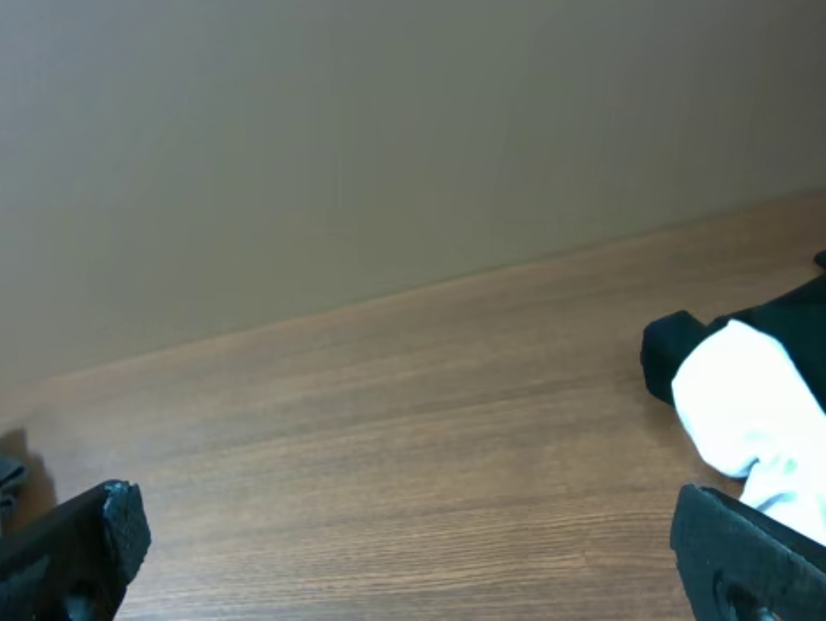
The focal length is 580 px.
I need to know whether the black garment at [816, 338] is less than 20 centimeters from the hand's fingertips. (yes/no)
no
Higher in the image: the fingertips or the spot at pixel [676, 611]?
the fingertips
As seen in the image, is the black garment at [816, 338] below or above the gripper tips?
above
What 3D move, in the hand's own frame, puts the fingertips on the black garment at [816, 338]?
right 24.3 centimeters, down 9.2 centimeters, forward 23.3 centimeters
